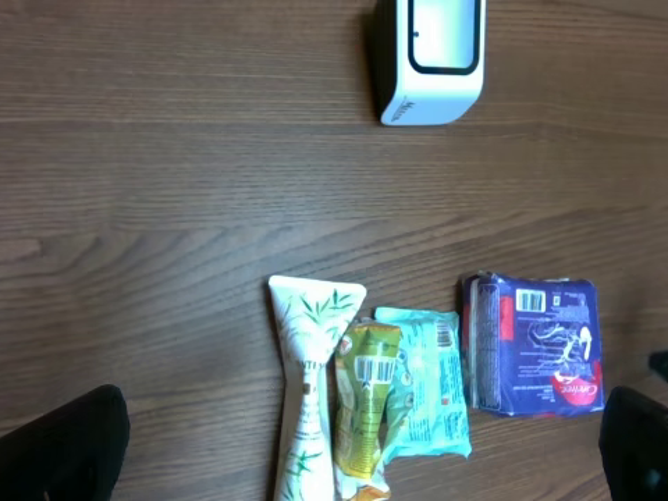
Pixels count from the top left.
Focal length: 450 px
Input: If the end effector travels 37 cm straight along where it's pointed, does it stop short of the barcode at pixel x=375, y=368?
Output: no
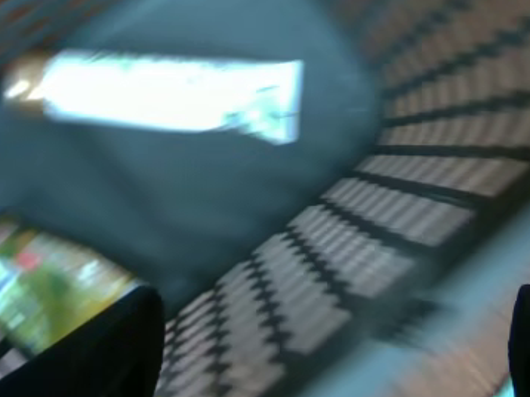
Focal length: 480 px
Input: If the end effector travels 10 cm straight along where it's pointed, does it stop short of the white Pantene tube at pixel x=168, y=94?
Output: yes
